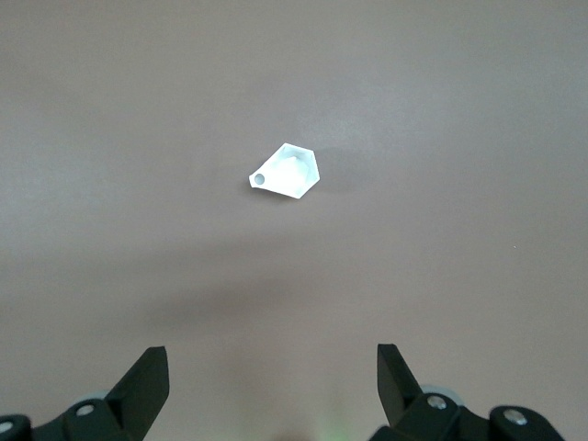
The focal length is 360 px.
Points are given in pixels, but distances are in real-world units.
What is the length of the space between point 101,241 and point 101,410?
64.9 centimetres

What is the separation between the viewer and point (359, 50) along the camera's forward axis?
0.619 meters

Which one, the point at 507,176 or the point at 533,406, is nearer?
the point at 507,176

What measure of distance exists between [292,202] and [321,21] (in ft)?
1.048

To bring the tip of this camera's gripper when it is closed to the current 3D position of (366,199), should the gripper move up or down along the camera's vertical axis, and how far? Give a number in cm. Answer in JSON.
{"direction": "up", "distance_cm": 10.0}

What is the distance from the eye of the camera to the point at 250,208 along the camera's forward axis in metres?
0.660

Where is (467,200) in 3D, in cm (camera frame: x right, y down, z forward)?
(31.4, -3.9, 65.1)

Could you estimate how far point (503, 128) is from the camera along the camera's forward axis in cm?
63.2

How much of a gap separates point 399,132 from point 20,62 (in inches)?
27.17

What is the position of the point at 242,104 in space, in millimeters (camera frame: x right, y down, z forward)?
(-97, -211, 636)

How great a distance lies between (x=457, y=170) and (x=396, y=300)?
26.7cm

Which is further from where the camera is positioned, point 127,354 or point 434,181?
point 127,354

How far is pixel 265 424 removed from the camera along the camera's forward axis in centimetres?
71.8

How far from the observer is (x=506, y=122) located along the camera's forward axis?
24.83 inches

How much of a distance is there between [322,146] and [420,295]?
1.106ft

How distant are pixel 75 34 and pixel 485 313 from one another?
912 millimetres

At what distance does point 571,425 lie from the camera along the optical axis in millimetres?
707

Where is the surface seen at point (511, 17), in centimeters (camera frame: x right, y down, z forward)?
(37.1, -35.2, 60.7)

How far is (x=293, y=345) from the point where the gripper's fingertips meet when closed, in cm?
56.1

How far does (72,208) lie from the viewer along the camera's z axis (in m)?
0.665

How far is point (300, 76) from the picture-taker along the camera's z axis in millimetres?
627

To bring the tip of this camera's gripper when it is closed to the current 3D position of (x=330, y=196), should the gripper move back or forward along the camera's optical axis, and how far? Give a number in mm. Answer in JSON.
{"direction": "forward", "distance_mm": 491}

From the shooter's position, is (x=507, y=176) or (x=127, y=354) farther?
(x=127, y=354)

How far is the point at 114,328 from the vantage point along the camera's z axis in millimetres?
695

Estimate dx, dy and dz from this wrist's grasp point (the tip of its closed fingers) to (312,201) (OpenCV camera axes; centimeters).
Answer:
(4.1, -9.7, 49.3)
